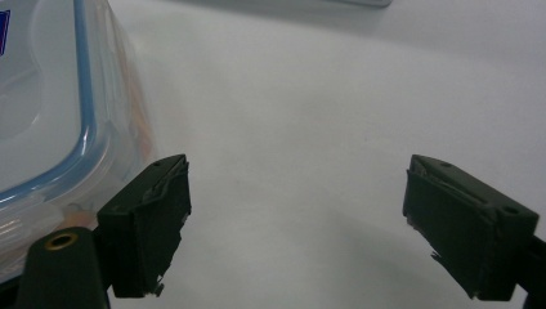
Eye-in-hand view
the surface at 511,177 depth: 135 mm.
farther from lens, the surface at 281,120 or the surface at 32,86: The surface at 32,86.
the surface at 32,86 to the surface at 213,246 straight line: 196 mm.
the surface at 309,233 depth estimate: 135 mm.
